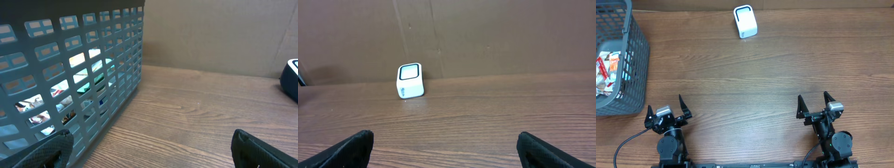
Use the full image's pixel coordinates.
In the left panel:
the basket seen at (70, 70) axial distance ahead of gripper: 11 centimeters
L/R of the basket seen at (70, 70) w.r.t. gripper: Left
